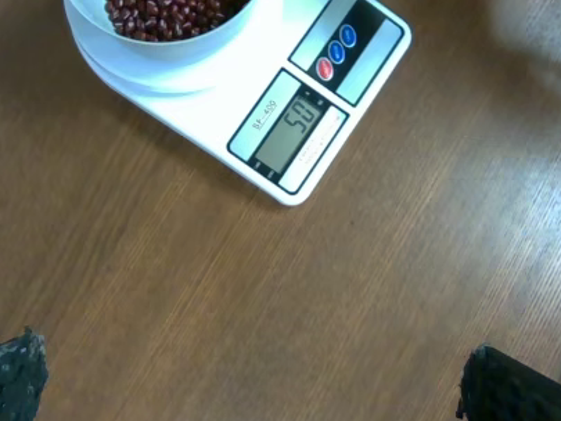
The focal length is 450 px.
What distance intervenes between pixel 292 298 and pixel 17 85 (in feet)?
0.811

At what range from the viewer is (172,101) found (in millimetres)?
290

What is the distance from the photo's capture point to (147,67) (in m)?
0.274

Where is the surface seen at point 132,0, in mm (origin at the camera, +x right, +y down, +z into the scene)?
(-92, -130, 272)

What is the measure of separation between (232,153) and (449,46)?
17.9 centimetres

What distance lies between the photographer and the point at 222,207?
305 mm

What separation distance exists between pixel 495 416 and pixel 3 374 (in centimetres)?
9.3

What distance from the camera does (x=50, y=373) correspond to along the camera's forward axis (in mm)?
284

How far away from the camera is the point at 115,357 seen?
288mm

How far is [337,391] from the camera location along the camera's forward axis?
29.1 centimetres

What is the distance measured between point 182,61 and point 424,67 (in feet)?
0.570

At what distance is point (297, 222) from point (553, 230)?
175mm

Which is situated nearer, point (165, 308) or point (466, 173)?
point (165, 308)

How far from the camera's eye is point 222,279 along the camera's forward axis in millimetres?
298

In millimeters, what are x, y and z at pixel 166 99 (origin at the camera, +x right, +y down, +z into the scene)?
(-75, -73, 290)

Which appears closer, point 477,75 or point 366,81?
point 366,81

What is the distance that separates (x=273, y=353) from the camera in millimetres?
293

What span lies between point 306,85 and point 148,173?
123 mm

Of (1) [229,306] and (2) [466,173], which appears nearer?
(1) [229,306]

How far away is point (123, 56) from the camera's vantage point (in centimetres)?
27.1

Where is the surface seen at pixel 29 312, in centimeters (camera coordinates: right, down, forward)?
(-16.6, 6.7, 28.9)
